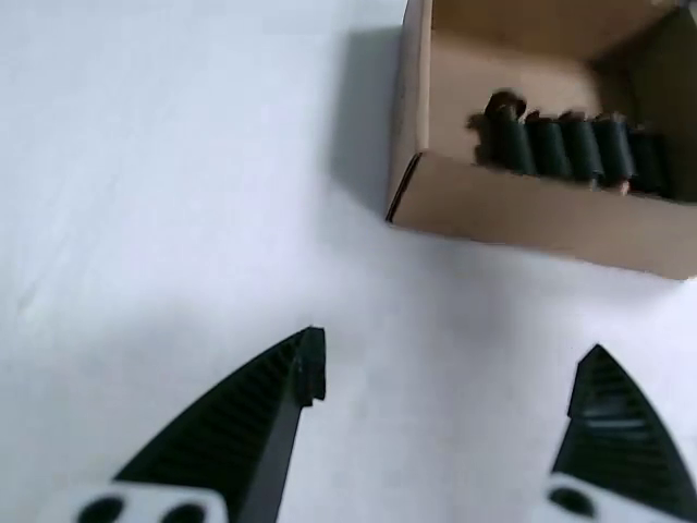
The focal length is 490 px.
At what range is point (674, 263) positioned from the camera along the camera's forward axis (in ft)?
0.76

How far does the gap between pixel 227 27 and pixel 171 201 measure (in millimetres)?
119

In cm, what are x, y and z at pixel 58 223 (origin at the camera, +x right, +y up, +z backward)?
(-11.8, 1.5, -20.0)

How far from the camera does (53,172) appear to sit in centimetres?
21.1

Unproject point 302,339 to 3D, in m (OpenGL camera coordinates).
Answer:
(-0.011, -0.019, -0.119)

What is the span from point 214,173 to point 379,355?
11.1cm

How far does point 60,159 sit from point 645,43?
12.66 inches

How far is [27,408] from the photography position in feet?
0.54

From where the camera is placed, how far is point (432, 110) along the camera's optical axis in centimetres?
26.4

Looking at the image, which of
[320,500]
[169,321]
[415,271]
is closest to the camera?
[320,500]

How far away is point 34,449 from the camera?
0.522 ft

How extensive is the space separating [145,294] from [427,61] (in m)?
0.15

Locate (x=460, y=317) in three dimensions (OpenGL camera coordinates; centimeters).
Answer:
(4.7, -2.4, -21.0)

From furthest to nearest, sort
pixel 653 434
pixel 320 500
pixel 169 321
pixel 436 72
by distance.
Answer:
1. pixel 436 72
2. pixel 169 321
3. pixel 320 500
4. pixel 653 434

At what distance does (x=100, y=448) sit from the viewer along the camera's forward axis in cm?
16.3

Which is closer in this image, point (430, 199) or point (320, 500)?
point (320, 500)

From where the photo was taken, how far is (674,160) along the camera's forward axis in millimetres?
251

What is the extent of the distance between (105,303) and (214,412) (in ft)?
0.37

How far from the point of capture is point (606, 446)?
0.09 m

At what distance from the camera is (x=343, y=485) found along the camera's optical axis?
0.556 feet

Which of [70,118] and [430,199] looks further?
[70,118]

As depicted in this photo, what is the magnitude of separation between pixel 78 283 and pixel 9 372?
3.8cm
